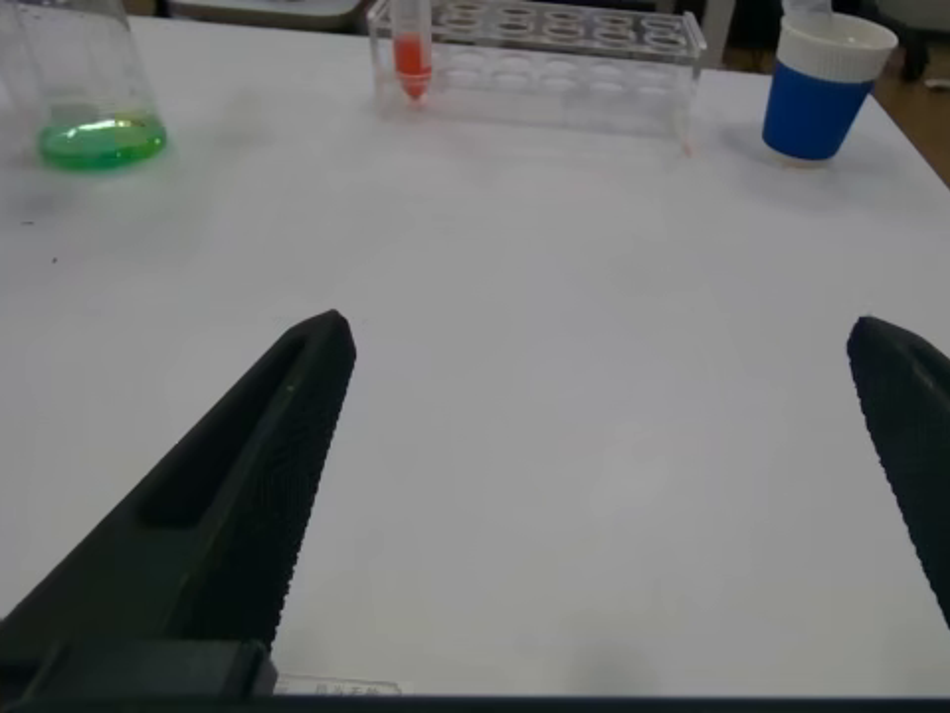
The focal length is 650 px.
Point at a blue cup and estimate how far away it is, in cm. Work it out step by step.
Location: (838, 48)
Edges: (774, 79), (865, 96)
Size in pixels = sqrt((865 - 774)**2 + (96 - 79)**2) = 93 px
Physical size ~ 6.3 cm
Depth = focal length * physical size / size in pixels = 650 * 6.3 / 93 = 44.0 cm
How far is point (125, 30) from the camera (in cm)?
37.8
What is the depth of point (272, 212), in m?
0.389
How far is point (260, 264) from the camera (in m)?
0.354
